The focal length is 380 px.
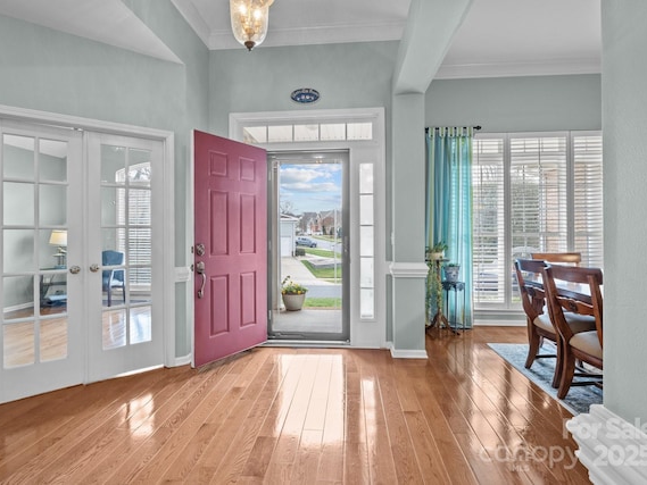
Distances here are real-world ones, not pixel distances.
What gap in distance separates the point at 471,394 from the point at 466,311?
80.2 inches

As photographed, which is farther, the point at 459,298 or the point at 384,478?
the point at 459,298

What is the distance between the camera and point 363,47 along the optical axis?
12.5ft

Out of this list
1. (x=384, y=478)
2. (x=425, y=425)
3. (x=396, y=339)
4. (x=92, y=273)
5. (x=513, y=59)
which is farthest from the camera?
(x=513, y=59)

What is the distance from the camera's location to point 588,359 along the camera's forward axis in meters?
2.45

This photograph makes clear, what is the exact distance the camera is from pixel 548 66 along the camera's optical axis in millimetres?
4671

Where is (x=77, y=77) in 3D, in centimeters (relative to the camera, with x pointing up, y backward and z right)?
(127, -286, -190)

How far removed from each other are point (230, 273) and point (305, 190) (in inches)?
51.4

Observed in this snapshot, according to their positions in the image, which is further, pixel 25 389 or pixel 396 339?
pixel 396 339

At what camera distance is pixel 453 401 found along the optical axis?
2.67 metres

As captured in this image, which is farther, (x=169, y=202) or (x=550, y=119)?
(x=550, y=119)

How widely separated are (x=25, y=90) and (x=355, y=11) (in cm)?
283

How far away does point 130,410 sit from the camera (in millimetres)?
2499

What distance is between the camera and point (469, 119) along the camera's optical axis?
4789 millimetres

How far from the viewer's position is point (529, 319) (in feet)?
10.8

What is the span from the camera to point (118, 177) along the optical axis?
10.3 ft

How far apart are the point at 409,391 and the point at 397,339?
0.84m

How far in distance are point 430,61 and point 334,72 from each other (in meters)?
1.20

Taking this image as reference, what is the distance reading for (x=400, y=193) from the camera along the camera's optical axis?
3.63m

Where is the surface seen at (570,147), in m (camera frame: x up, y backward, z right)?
(1.20, -4.76, 3.09)

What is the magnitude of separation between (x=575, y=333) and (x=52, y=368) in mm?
3869

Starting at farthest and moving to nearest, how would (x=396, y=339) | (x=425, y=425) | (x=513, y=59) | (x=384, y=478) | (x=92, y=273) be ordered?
(x=513, y=59) → (x=396, y=339) → (x=92, y=273) → (x=425, y=425) → (x=384, y=478)

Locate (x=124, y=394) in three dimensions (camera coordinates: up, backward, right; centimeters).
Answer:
(-113, -276, -148)
